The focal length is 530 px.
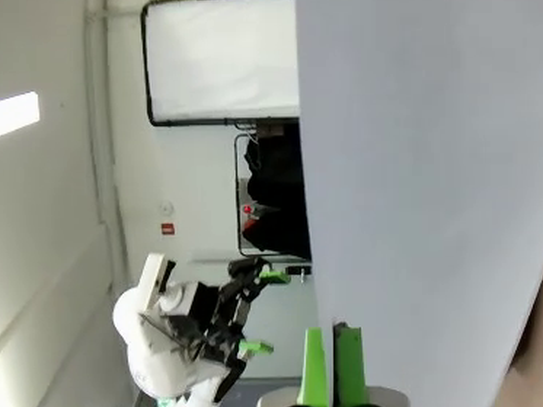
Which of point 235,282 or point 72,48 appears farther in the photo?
point 72,48

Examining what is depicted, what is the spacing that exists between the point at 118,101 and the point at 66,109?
30.54 inches

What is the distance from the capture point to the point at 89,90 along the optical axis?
3.99m

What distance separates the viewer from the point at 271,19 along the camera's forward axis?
12.271ft

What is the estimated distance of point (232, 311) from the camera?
2.186 feet

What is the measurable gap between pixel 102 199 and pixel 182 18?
1.63 meters

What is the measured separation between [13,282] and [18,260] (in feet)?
0.44

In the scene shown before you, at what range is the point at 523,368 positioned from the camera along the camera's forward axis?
0.49 metres

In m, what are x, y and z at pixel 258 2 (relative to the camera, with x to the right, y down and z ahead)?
(-0.122, -1.493, 3.714)

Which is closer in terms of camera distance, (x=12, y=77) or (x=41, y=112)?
(x=12, y=77)

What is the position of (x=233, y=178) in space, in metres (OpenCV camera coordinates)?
(-0.322, -0.214, 4.436)

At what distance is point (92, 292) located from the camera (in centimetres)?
400.0

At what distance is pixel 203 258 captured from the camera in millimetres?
4732

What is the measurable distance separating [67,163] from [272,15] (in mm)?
1847

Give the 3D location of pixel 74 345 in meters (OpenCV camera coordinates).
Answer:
(-1.455, 1.025, 3.578)

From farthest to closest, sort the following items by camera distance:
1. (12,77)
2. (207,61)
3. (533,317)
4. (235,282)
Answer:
(207,61) > (12,77) > (235,282) > (533,317)

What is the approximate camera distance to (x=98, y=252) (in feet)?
13.68

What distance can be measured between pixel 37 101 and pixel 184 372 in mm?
2861

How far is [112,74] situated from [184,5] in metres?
0.89

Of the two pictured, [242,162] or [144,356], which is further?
[242,162]

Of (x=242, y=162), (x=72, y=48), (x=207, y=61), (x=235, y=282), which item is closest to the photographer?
(x=235, y=282)

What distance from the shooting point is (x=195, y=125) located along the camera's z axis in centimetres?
429.1

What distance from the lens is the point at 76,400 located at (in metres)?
3.48
